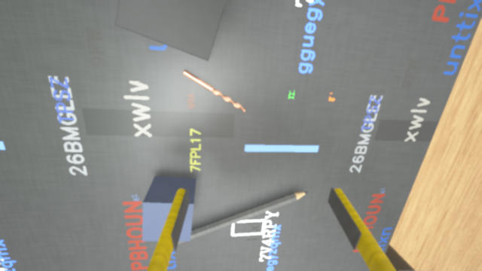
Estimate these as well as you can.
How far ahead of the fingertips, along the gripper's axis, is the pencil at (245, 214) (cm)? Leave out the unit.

3.5

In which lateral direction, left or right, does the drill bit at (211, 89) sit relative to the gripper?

left

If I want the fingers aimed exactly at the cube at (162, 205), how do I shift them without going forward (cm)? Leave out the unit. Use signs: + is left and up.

6.4, -1.3

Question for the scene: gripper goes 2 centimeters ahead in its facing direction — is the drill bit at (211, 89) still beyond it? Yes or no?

yes

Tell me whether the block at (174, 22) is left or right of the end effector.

left

